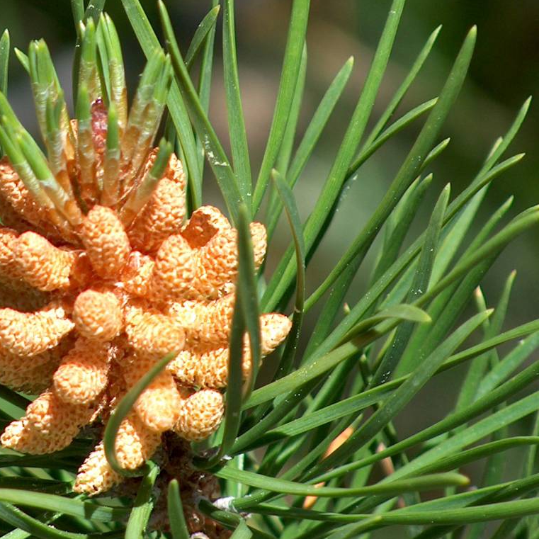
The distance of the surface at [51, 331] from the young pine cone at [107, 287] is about 0.9 centimetres.
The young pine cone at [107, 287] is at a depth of 14.7 centimetres.
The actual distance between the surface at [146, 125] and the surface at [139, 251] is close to 1.6 centimetres.
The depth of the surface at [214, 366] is 14.4 centimetres.
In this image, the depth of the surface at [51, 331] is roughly 14.2 centimetres.
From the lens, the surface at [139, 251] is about 15.1 centimetres away.
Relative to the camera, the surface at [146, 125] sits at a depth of 14.2 centimetres.
